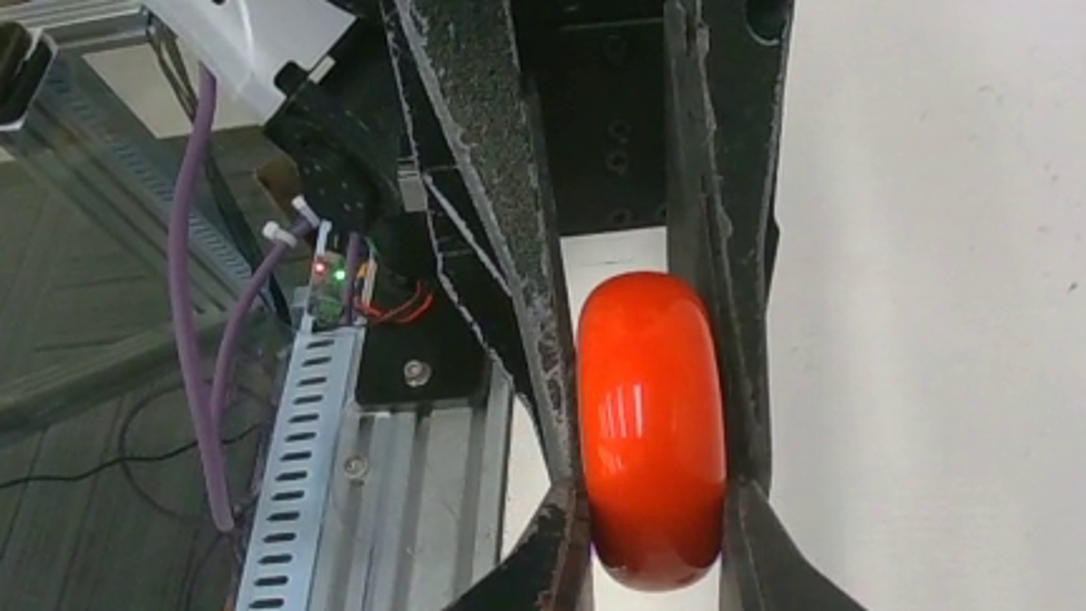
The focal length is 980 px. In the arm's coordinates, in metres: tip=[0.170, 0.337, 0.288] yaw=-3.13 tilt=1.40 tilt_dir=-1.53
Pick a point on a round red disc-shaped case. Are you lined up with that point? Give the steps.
Round red disc-shaped case: pixel (649, 365)
Where the gripper would land, going straight down: (663, 500)
Gap right in the image ≈ 0.002 m
Gap up in the image ≈ 0.010 m
Image right, in the arm's axes = (cos(yaw), sin(yaw)) = (cos(-3.13), sin(-3.13)) = (-1.000, -0.012)
Image up, in the arm's axes = (-sin(yaw), cos(yaw)) = (0.012, -1.000)
Move = gap right · image right + gap up · image up = 0.002 · (-1.000, -0.012) + 0.010 · (0.012, -1.000) = (-0.002, -0.010) m
New position = tip + move = (0.170, 0.337) + (-0.002, -0.010) = (0.168, 0.327) m
Length of the move = √((-0.002)² + (-0.010)²) = 0.010 m
Lined up (within 0.02 m)? 0.010 < 0.02, so yes
